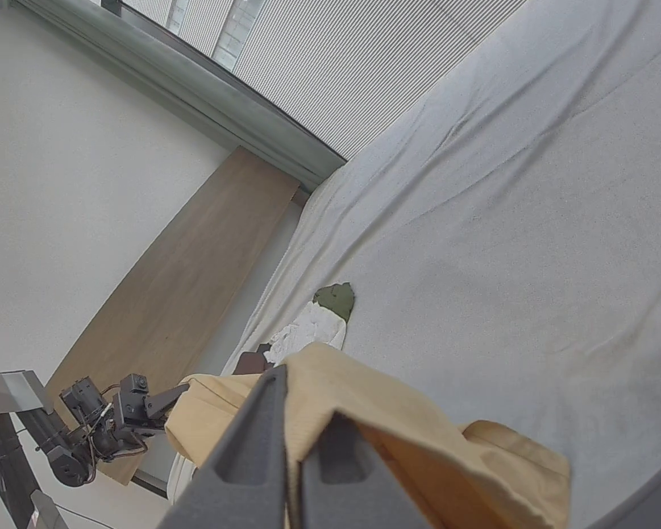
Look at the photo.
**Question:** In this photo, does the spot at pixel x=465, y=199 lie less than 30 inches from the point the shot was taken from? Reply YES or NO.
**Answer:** YES

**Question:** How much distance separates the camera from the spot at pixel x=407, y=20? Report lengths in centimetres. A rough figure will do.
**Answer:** 86 centimetres

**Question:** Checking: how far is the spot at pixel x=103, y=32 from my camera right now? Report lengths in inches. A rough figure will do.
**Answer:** 36 inches

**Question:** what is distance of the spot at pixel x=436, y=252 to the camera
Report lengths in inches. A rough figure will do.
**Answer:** 18 inches

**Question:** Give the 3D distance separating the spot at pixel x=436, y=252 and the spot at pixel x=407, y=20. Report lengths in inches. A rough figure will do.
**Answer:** 38 inches

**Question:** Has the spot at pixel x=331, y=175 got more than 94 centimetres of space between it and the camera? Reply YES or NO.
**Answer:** YES

